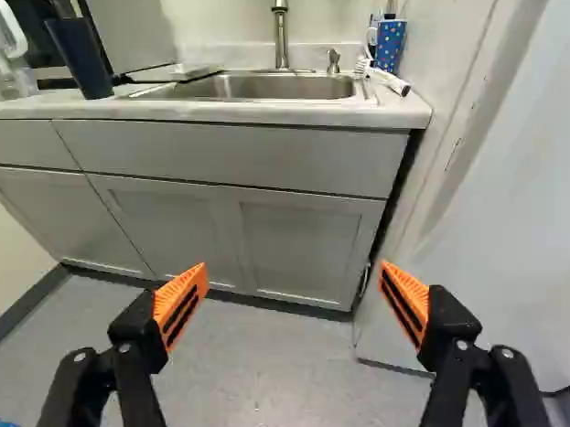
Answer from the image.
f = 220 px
[request] Length of the straight line joining the spot at pixel <296, 383> and the spot at pixel <505, 194>? [centimeters] Leave out the unit.
[reply] 82.7
[request] depth check: the spot at pixel <209, 272> vs the spot at pixel <92, 412>, which is farther
[reply] spot at pixel <209, 272>
[request] From the spot at pixel <255, 167>, how far is the spot at pixel <92, 412>? [centimeters] Leave out the unit.
[reply] 49.7
[request] Please give distance of the spot at pixel <210, 302> from the spot at pixel <473, 210>. [centimeters] Leave out the unit.
[reply] 102.6
[request] Depth reading at the spot at pixel <255, 167>? [centimeters] Leave out the unit.
[reply] 54.7
